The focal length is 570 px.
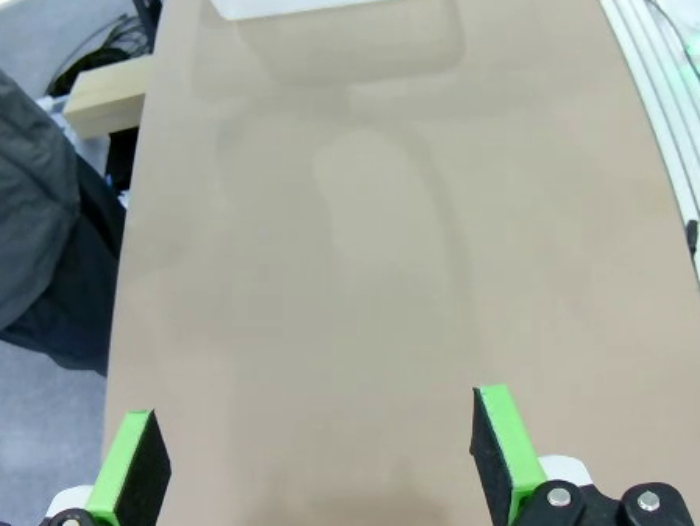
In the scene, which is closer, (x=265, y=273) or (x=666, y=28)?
(x=265, y=273)

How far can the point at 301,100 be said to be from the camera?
633mm

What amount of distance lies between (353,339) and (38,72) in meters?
2.219

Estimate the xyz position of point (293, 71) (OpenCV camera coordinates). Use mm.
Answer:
(-65, -230, 651)

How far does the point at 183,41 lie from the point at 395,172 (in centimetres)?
35.8

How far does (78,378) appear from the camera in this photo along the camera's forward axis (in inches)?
60.20

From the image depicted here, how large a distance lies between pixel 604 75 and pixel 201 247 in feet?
1.638

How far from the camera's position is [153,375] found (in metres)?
0.529

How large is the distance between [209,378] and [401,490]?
0.681ft

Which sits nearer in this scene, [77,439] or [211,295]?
[211,295]

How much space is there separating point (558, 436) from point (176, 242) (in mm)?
425

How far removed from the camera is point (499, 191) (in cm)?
55.9

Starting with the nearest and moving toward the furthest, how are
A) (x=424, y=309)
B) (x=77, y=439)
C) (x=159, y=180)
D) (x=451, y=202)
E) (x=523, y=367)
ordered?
1. (x=523, y=367)
2. (x=424, y=309)
3. (x=451, y=202)
4. (x=159, y=180)
5. (x=77, y=439)

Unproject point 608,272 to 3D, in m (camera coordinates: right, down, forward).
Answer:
(0.252, 0.010, 0.512)

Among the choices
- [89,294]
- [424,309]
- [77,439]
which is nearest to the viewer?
[424,309]

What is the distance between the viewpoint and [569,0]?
25.46 inches

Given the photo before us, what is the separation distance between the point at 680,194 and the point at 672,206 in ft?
0.597

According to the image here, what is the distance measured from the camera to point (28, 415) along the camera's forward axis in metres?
1.501

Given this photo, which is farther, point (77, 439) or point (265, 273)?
point (77, 439)

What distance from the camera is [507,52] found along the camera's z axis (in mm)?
625

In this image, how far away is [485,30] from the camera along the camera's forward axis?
64.2cm

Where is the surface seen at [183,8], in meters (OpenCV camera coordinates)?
(-0.233, -0.362, 0.725)

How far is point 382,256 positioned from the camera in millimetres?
547
